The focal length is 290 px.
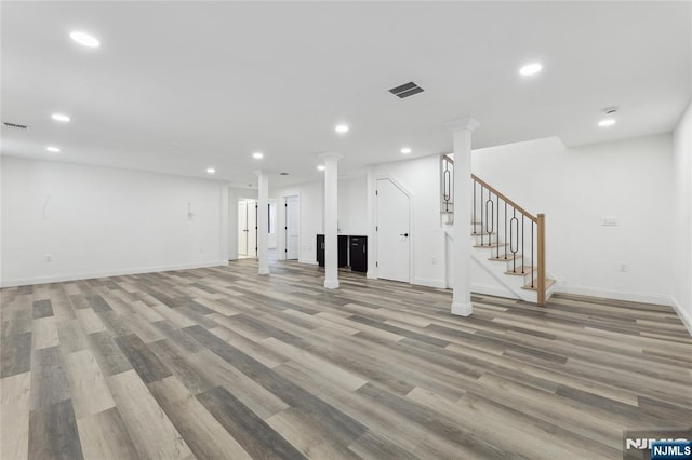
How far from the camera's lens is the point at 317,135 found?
4.40 meters

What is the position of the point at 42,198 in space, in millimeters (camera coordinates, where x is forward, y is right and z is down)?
(5961, -6327, -665)

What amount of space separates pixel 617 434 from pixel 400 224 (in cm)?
472

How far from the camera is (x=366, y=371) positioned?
2311 mm

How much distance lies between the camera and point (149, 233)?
736 centimetres

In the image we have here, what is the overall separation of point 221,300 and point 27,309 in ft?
8.62

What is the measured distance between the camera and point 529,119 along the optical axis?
3.71 m

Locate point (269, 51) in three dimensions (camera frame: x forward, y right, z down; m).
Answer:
(2.26, -0.60, -1.42)

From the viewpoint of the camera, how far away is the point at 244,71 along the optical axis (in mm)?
2576

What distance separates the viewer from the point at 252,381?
2.17 meters

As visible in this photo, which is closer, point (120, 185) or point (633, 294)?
point (633, 294)

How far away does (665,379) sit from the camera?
2.18m

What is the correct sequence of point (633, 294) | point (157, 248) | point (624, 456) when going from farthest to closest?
point (157, 248) > point (633, 294) > point (624, 456)

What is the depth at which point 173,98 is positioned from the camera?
3.10 m

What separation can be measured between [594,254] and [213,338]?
19.4 feet

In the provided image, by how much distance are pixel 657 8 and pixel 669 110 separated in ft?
8.18

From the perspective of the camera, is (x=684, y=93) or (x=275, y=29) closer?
(x=275, y=29)

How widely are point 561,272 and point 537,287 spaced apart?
137 centimetres

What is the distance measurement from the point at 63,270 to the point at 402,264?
7.35 metres

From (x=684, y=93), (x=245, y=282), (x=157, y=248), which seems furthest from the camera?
(x=157, y=248)

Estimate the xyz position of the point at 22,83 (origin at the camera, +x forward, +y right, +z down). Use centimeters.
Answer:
(274, -311, -141)

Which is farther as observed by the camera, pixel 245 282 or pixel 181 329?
pixel 245 282

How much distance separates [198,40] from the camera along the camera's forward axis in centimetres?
212
